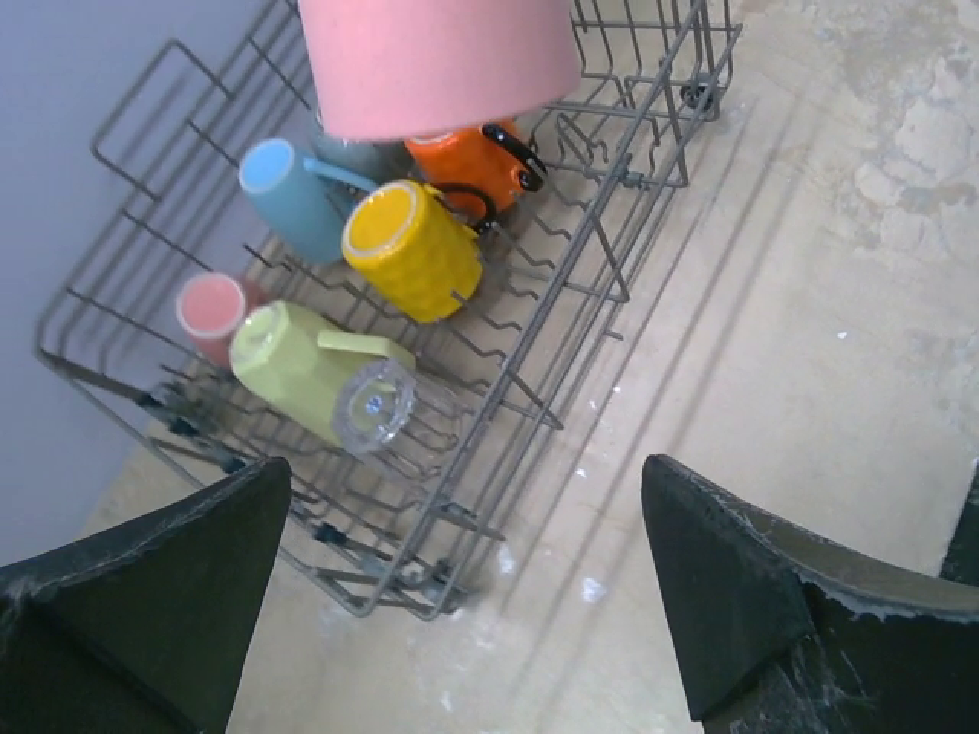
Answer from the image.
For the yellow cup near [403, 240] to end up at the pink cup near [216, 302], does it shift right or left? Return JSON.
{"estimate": "left"}
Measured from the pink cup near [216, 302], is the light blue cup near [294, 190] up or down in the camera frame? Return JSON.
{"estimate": "up"}
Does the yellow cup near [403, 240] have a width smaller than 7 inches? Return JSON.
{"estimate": true}
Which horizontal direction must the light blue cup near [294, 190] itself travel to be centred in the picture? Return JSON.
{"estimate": "right"}
